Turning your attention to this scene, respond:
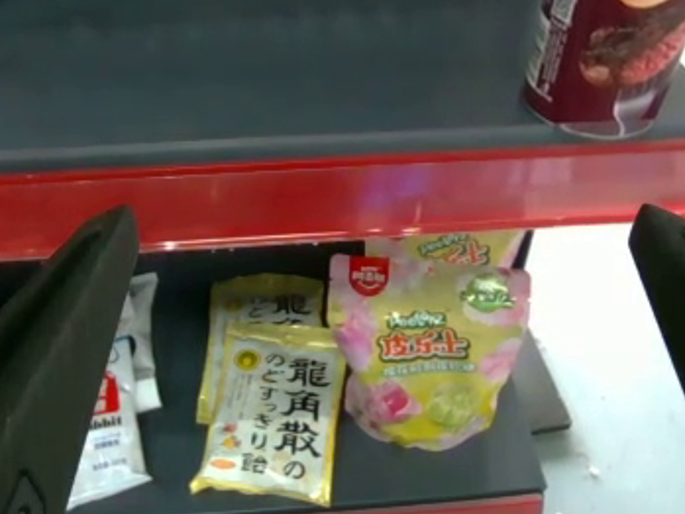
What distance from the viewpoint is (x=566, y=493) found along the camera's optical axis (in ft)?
3.869

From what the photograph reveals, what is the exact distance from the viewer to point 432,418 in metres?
0.646

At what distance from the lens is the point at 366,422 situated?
0.674m

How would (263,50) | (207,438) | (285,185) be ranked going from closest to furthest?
(285,185), (263,50), (207,438)

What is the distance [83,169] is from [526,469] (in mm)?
544

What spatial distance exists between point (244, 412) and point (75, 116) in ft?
1.367

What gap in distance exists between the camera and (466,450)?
0.676 m

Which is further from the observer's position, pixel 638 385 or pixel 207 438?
pixel 638 385

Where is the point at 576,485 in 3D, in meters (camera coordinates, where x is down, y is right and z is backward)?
(0.416, 0.424, -1.187)

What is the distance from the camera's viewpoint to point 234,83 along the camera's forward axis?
34.5cm

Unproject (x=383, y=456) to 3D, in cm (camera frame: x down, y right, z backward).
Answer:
(20.4, 4.2, -66.6)

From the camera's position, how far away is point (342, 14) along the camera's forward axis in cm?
40.4

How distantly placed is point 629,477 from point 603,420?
11.3 centimetres

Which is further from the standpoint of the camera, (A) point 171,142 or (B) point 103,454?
(B) point 103,454

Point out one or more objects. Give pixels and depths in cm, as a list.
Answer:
- yellow packet [273,412]: 67.0 cm

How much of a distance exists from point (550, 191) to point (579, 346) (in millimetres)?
1145

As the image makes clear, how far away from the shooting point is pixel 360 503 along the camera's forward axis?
63.2 cm

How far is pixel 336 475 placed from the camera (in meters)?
0.648
